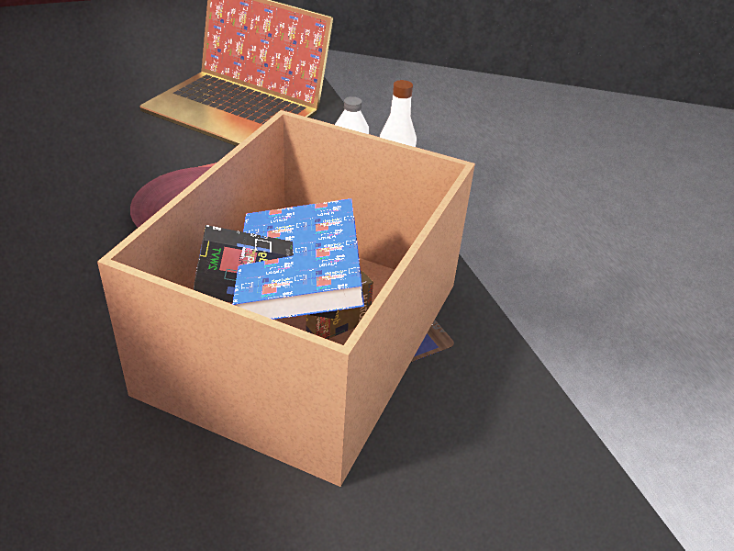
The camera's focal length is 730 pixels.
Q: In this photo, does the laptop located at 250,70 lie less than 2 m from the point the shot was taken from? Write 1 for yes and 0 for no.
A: 1
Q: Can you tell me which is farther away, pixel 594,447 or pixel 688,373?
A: pixel 688,373
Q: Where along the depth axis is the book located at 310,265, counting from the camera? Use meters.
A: 0.86 m
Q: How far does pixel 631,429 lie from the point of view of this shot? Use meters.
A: 2.09 m
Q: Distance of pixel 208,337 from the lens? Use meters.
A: 0.78 m
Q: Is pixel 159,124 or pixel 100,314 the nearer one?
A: pixel 100,314
